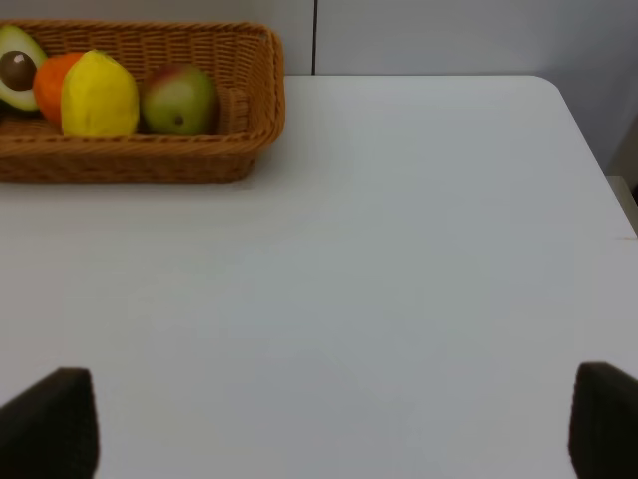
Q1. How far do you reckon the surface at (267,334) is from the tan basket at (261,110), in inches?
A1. 9.2

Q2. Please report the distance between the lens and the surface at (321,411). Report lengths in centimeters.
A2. 40.3

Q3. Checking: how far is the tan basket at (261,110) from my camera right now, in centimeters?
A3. 57.2

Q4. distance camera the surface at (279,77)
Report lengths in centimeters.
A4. 55.9

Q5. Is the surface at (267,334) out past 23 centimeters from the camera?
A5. Yep.

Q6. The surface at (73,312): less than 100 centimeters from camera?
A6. Yep.

